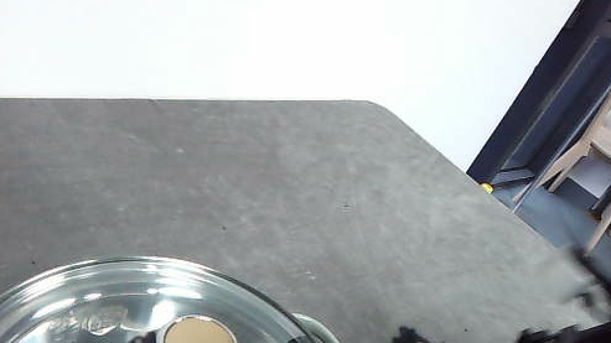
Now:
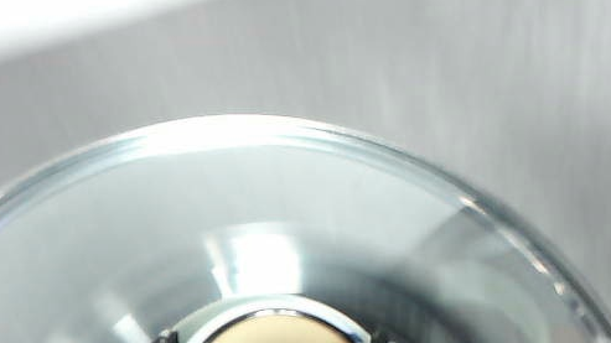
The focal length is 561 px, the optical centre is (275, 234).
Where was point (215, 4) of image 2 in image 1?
[113, 103]
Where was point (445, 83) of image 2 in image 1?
[289, 202]
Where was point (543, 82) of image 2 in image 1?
[356, 216]
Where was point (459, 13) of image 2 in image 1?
[302, 156]
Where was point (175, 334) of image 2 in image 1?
on the gripper
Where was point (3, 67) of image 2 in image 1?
out of view
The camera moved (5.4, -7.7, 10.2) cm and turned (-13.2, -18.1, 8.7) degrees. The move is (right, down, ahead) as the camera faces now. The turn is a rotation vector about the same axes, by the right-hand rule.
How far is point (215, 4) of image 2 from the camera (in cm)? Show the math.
In image 1: (113, 103)
Lens distortion: small
With the camera's turn undone = (113, 103) rotated by (13.2, 18.1, -8.7) degrees = (261, -20)
Parallax in x = 261 - 215 = 46 px
Pixels from centre = 261 - 275 = -14 px
Depth = (focal length * move right - pixels from centre * move ahead) / parallax = (561 * 5.4 - (-14) * 10.2) / 46 = (3029.4 - (-142.8)) / 46 = 3172.2 / 46 = 69.0 cm
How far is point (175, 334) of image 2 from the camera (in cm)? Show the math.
In image 1: it moves with the camera, so can't triangulate
Depth by eye: about 12.6 cm
